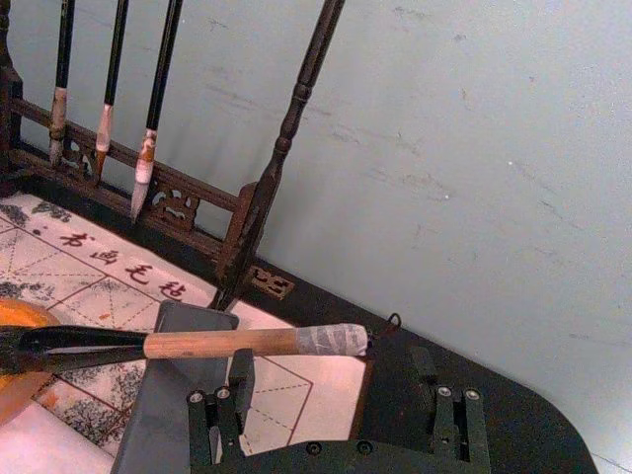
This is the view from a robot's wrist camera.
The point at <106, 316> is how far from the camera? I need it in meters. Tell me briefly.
Looking through the camera, the point at <106, 316> is about 0.301 m away.
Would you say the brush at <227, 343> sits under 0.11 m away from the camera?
No.
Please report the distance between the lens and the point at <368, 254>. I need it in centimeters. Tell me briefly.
The point at <368, 254> appears at a camera distance of 42.5 cm.
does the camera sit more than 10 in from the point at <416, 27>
Yes.
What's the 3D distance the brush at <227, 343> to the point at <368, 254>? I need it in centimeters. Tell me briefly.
Between the brush at <227, 343> and the point at <368, 254>, the distance is 25.5 cm.
